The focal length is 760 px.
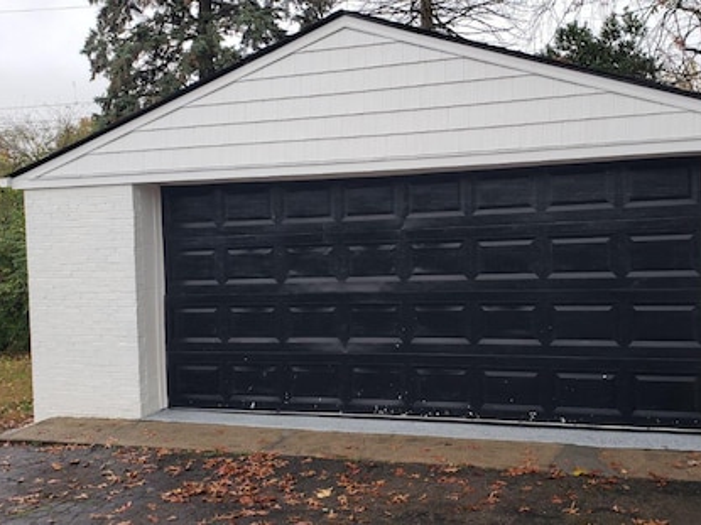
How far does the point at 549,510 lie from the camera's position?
4.37 m

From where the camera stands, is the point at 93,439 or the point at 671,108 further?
the point at 93,439

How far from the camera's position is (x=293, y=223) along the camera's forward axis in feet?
22.4

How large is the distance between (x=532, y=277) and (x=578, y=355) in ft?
2.34

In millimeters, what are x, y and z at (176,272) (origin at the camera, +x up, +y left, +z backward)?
(-95, 1616, -7242)

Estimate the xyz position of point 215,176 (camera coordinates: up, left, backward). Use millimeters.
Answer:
(764, 1189, -6835)

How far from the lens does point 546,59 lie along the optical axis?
18.5 feet

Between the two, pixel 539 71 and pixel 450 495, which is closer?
pixel 450 495

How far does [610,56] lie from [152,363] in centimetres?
847

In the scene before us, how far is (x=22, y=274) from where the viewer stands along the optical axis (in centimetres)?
1320

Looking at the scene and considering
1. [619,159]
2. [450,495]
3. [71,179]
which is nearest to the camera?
[450,495]

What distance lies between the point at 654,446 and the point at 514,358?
127 cm

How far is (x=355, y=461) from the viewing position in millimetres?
5534

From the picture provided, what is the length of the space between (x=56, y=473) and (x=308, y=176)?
3021mm

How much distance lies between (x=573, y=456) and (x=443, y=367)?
1.42m

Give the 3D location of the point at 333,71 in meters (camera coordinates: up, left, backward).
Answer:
(1.62, 0.14, -6.44)

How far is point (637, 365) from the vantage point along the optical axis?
224 inches

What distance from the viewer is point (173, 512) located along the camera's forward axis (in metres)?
4.73

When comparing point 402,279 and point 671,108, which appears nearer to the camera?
point 671,108

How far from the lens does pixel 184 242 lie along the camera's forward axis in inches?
284

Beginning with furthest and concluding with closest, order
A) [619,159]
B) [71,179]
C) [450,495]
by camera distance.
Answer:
[71,179] > [619,159] > [450,495]

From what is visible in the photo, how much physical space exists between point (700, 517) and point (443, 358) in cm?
256

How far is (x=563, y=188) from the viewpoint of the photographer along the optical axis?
5893 millimetres
